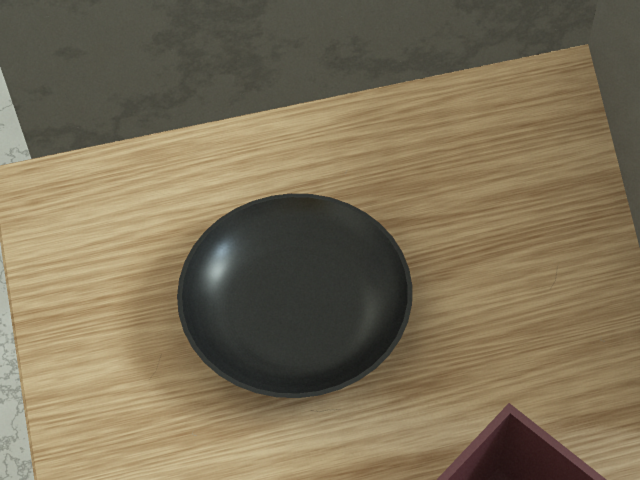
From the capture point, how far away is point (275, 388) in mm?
823

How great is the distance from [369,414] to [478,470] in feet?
0.288

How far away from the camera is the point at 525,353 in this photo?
0.852 m

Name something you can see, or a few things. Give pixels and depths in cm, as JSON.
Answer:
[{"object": "bowl", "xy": [294, 295], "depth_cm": 87.2}]

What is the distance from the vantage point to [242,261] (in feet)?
2.896

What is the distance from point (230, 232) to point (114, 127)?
1.826 ft

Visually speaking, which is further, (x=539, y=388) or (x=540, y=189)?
(x=540, y=189)

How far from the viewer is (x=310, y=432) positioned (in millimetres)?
827

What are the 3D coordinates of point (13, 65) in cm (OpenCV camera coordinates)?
(-28.4, -16.2, 129.3)

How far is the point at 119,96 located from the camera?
53.82 inches

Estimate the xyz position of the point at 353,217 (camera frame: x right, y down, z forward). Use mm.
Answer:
(21, -14, 880)

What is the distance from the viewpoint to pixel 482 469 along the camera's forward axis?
0.778 meters

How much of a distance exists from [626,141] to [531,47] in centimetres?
57.9

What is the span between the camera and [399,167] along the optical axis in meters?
0.927

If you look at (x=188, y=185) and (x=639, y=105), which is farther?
(x=188, y=185)

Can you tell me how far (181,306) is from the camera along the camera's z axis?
84.5 cm

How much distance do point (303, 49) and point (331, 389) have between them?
625mm

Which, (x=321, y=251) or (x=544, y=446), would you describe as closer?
(x=544, y=446)
